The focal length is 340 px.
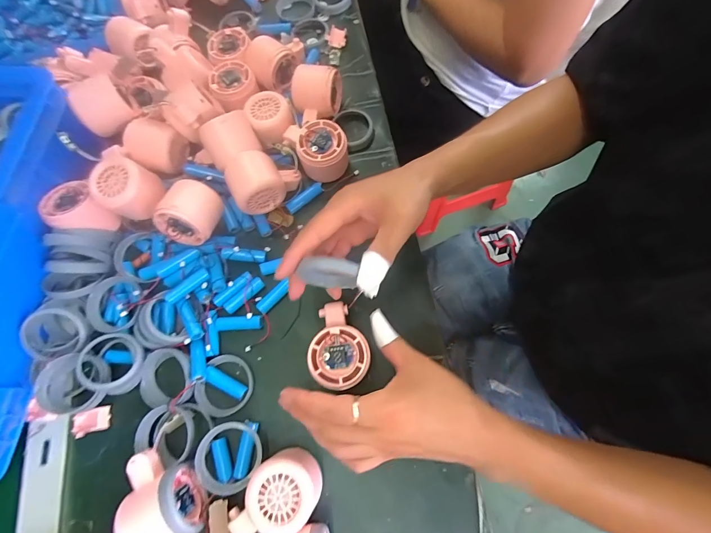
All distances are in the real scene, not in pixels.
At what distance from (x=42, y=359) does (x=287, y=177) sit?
0.32 m

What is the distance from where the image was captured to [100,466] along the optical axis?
0.34m

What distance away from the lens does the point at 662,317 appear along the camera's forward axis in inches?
10.75

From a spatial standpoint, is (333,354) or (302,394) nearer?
(302,394)

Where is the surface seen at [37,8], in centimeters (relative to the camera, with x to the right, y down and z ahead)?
(-49.9, -40.5, 53.4)

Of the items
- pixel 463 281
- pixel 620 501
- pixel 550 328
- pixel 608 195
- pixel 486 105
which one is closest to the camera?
pixel 620 501

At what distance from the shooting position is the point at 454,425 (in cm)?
26.7

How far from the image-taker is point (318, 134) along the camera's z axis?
0.40 meters

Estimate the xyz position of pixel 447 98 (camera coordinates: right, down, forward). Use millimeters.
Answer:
(172, -314, 636)

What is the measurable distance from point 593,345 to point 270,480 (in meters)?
0.34

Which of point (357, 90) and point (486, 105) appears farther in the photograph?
point (486, 105)

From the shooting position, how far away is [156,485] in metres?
0.30

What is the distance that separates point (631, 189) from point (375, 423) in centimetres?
29.8

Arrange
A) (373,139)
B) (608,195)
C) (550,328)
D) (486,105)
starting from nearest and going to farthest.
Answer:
(608,195)
(550,328)
(373,139)
(486,105)

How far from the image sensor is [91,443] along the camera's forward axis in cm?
35.0

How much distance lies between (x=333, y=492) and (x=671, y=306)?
330mm

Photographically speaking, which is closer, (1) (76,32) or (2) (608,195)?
(2) (608,195)

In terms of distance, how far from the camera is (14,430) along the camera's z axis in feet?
1.13

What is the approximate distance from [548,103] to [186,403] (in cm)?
48.9

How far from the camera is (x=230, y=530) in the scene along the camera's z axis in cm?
29.3

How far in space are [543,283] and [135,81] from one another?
57.4cm

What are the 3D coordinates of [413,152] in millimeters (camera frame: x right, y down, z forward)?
(112, -221, 662)

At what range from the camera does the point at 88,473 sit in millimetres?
343
